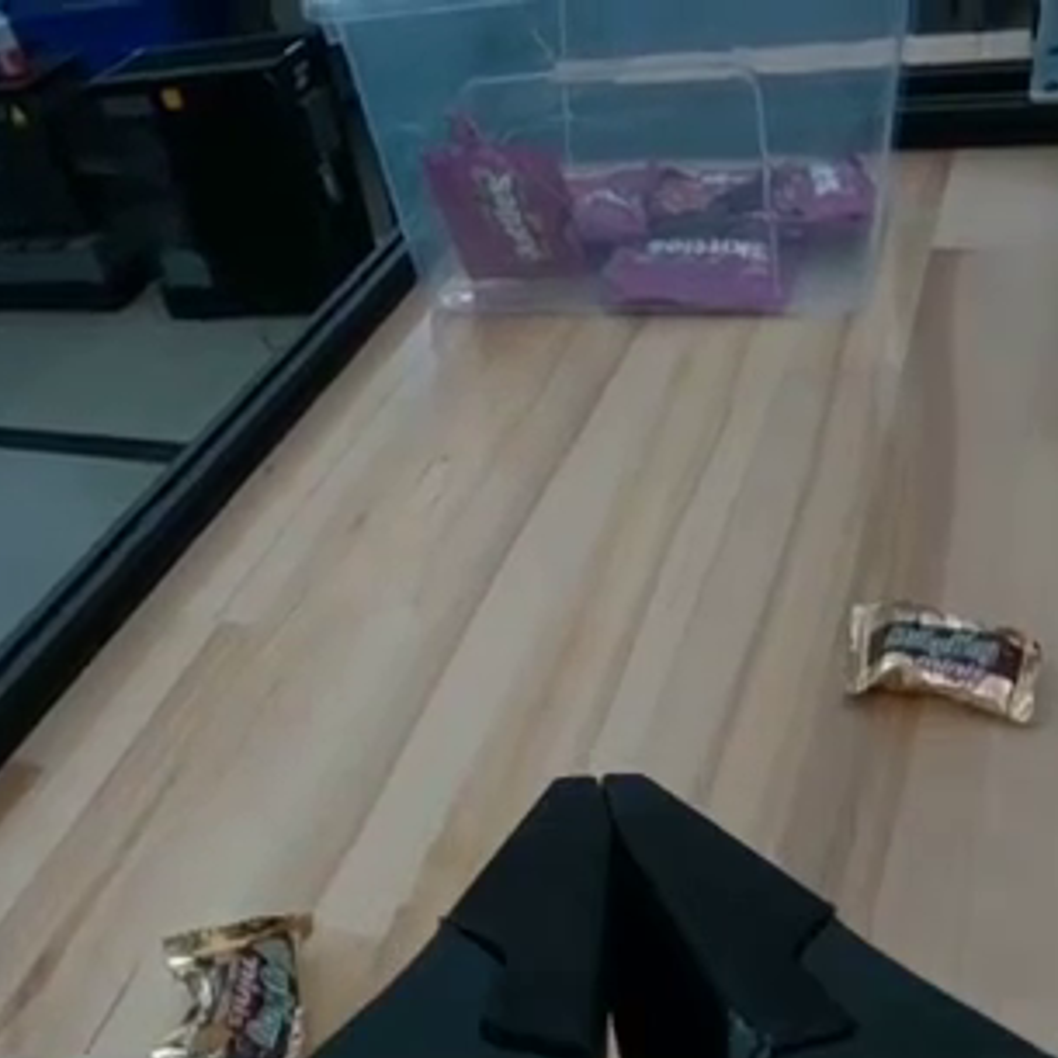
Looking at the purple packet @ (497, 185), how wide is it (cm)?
5.9 cm
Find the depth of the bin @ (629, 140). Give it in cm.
46.4 cm
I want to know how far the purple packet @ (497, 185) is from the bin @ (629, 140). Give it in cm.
6.4 cm
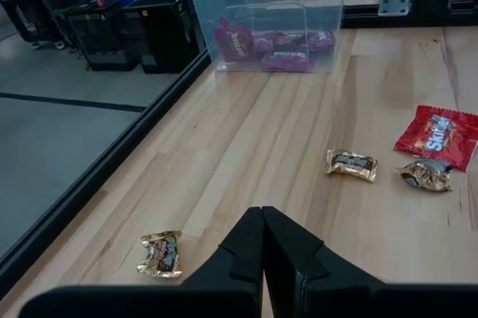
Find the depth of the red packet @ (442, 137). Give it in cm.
31.9 cm
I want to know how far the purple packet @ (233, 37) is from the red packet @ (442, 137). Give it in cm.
33.4 cm
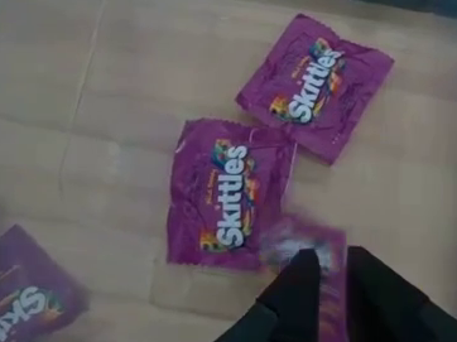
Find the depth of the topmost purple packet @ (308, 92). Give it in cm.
25.0 cm
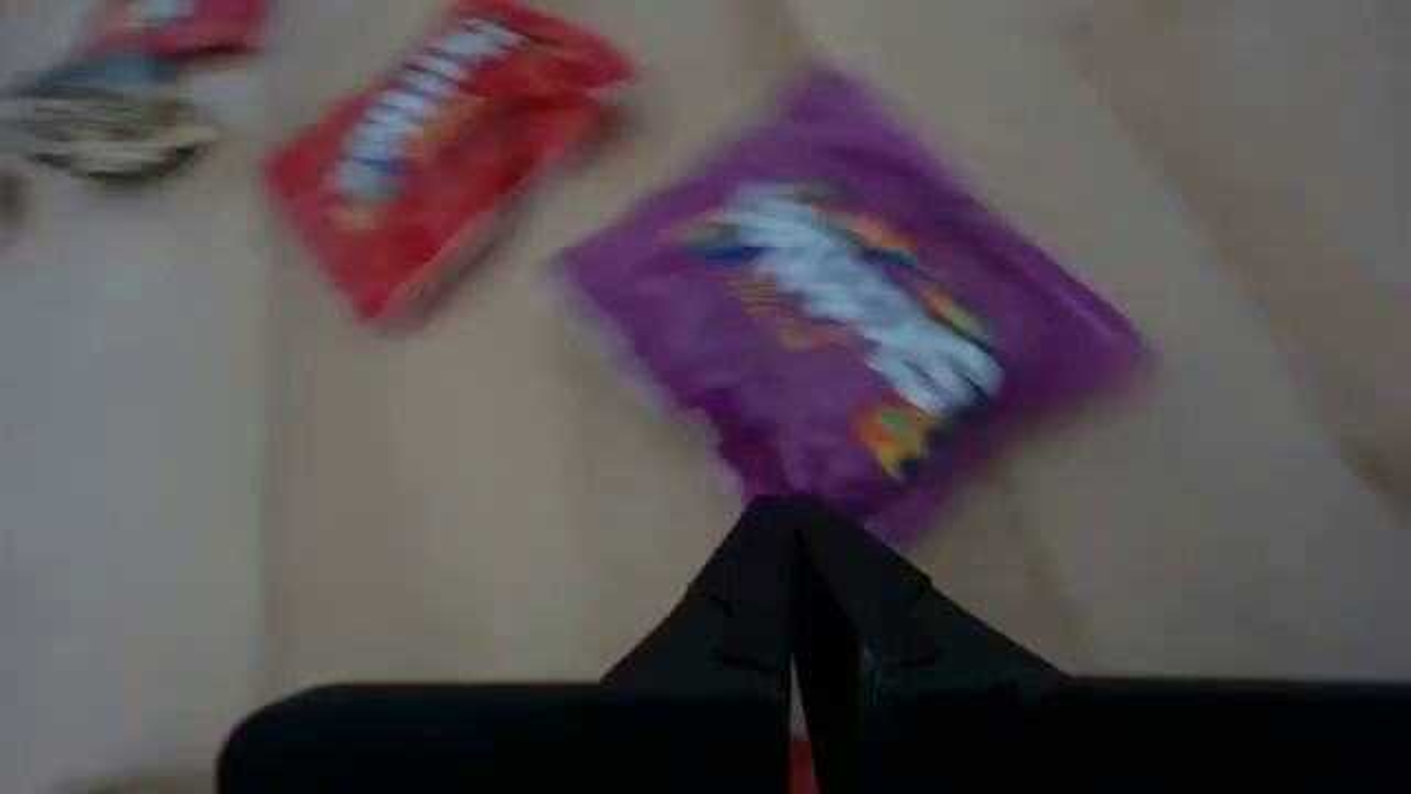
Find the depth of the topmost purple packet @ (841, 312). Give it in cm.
12.2 cm
